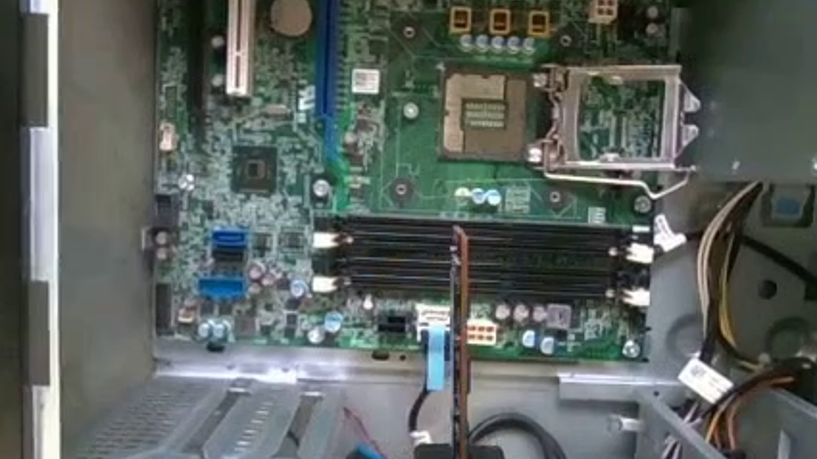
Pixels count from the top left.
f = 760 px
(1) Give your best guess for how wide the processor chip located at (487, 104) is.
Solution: 1.6 inches
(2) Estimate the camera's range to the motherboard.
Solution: The depth is 14.2 inches.
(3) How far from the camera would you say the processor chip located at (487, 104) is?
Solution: Looks like 14.4 inches.
